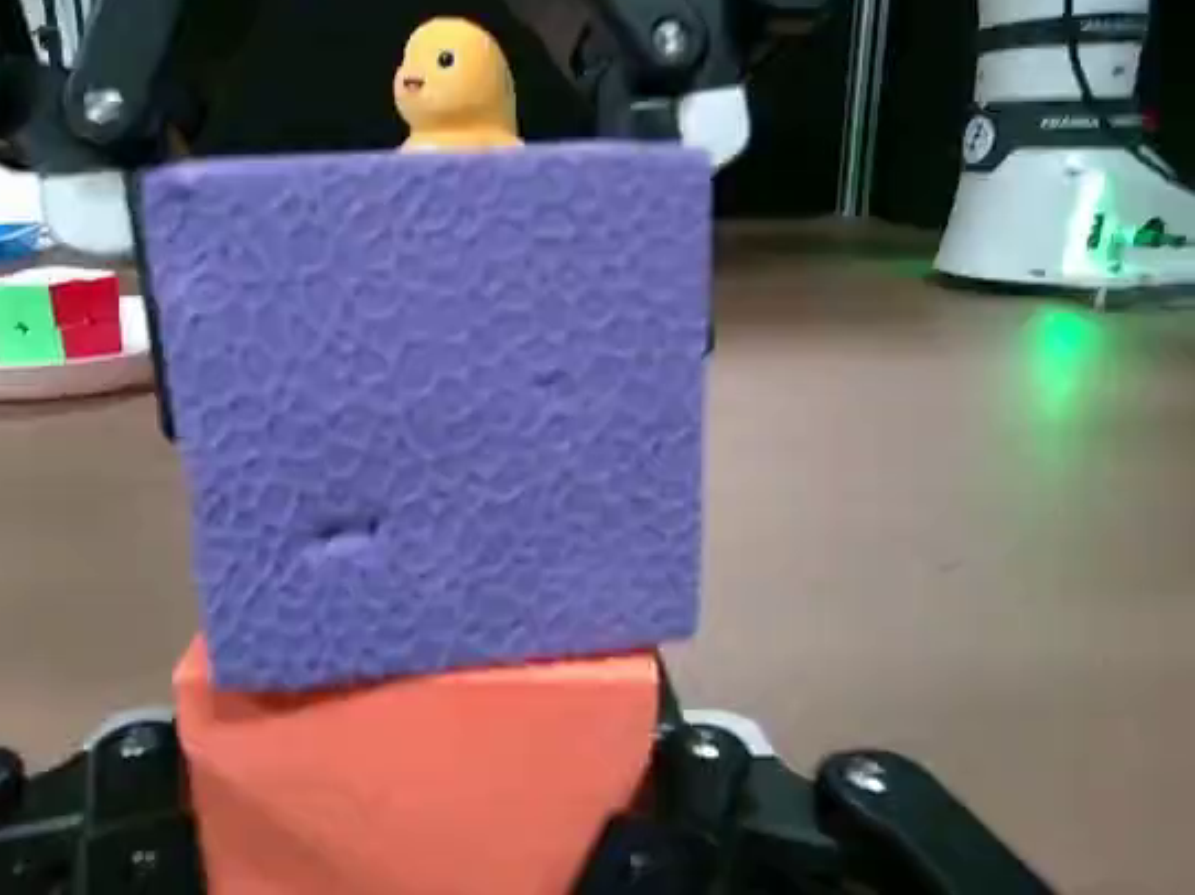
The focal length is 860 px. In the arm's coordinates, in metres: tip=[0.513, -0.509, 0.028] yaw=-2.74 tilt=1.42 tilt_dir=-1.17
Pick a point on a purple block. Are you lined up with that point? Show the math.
Purple block: pixel (433, 356)
Where the gripper would land if lowered vertically: (448, 655)
Gap right in the picture ≈ 0.005 m
Gap up in the picture ≈ -0.054 m (measured in the arm's xy plane; from this camera angle, the point appears above the landing spot)
Picture right, in the arm's axes = (cos(yaw), sin(yaw)) = (cos(-2.74), sin(-2.74)) = (-0.920, -0.391)
Picture up, in the arm's axes = (-sin(yaw), cos(yaw)) = (0.391, -0.920)
Move = gap right × picture right + gap up × picture up = 0.005 × (-0.920, -0.391) + (-0.054) × (0.391, -0.920) = (-0.026, 0.048) m
Goal = tip + move = (0.513, -0.509) + (-0.026, 0.048) = (0.487, -0.461) m
Length of the move = √((-0.026)² + 0.048²) = 0.055 m
Lined up (within 0.02 m)? 0.055 ≥ 0.02, so no
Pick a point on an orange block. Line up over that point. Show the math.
Orange block: pixel (468, 783)
Where the gripper would land if lowered vertically: (448, 655)
Gap right in the picture ≈ 0.006 m
Gap up in the picture ≈ -0.055 m
Picture right, in the arm's axes = (cos(yaw), sin(yaw)) = (cos(-2.74), sin(-2.74)) = (-0.920, -0.391)
Picture up, in the arm's axes = (-sin(yaw), cos(yaw)) = (0.391, -0.920)
Move = gap right × picture right + gap up × picture up = 0.006 × (-0.920, -0.391) + (-0.055) × (0.391, -0.920) = (-0.027, 0.048) m
Goal = tip + move = (0.513, -0.509) + (-0.027, 0.048) = (0.486, -0.461) m
Length of the move = √((-0.027)² + 0.048²) = 0.055 m
Lined up already (within 0.02 m)? 0.055 ≥ 0.02, so no
